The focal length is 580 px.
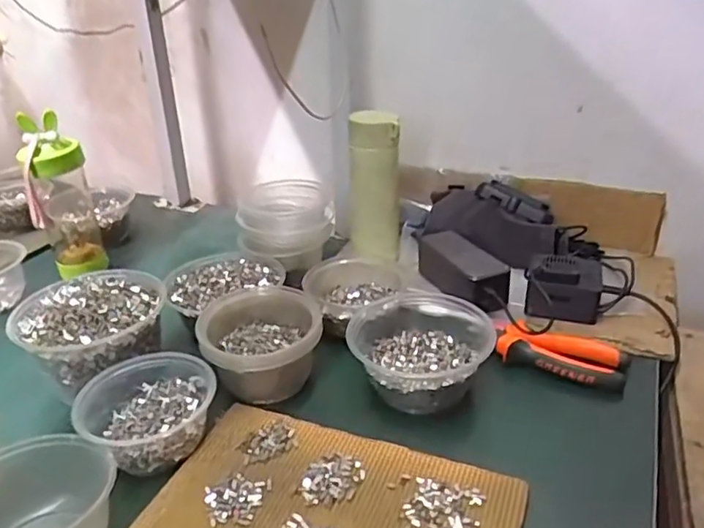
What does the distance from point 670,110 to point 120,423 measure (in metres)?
0.734

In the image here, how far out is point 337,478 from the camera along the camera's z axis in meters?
0.457

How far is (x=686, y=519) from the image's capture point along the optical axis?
0.457 meters

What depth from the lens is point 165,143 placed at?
98.5cm

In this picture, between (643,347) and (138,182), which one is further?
(138,182)

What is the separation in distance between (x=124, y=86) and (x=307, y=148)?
1.222 ft

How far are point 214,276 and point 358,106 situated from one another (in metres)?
0.295

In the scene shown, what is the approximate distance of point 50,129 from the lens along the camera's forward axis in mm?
724

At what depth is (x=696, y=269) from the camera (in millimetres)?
705

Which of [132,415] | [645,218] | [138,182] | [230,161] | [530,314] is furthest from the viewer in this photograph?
[138,182]

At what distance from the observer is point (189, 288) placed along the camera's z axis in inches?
25.81

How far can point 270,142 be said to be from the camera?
98.4cm

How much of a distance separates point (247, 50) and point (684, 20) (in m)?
0.618

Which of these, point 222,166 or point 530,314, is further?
point 222,166

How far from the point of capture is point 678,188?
68.4 cm

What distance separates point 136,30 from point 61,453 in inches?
26.78

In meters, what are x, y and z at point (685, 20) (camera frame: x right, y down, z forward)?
(0.349, -0.255, 0.612)

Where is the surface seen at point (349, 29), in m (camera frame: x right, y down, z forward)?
(-0.003, -0.284, 0.707)

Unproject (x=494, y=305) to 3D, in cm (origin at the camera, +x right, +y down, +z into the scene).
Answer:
(15.5, 4.5, 63.6)

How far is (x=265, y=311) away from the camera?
596mm

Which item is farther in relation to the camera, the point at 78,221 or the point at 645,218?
the point at 78,221

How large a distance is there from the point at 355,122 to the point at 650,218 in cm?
38.3

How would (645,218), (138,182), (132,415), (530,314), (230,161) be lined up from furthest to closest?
(138,182) → (230,161) → (645,218) → (530,314) → (132,415)
